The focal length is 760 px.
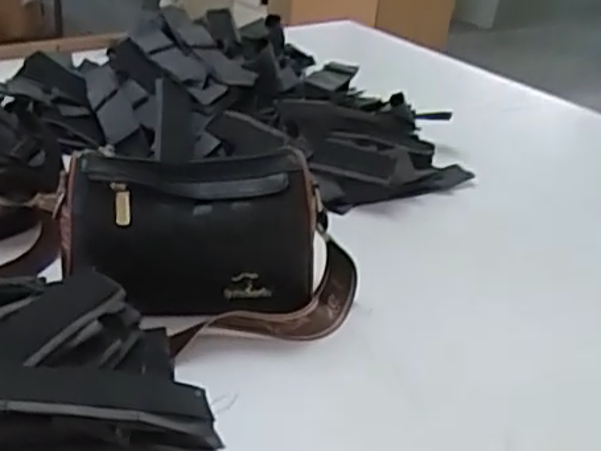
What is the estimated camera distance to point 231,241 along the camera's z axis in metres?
0.657

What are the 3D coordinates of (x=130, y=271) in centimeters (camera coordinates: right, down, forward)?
(-15.3, 4.1, 66.7)

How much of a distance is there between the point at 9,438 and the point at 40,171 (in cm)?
40.7

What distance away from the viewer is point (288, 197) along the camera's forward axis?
0.653 meters

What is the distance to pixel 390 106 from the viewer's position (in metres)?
1.058

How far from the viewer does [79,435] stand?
1.456 feet

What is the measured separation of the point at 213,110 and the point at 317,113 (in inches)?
5.52

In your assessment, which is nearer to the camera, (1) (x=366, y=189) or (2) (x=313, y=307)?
(2) (x=313, y=307)

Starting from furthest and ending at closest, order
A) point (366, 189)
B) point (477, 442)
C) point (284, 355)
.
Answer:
point (366, 189) > point (284, 355) > point (477, 442)

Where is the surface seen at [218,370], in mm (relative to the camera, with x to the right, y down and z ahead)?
(-68, 122, 626)

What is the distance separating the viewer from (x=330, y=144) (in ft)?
3.109

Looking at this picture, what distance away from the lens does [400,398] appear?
2.033ft

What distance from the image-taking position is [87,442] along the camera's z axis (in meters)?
0.448

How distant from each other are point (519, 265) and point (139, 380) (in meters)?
0.633

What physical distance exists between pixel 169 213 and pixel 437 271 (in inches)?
17.22

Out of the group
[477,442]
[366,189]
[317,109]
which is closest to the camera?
[477,442]

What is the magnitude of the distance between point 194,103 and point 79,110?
179mm

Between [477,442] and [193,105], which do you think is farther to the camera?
[193,105]

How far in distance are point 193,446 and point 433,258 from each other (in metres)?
0.539

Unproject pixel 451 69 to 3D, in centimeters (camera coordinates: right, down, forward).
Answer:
(31.1, -32.6, 164.8)

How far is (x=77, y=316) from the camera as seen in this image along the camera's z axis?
1.735 ft

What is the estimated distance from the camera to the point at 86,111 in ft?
3.450
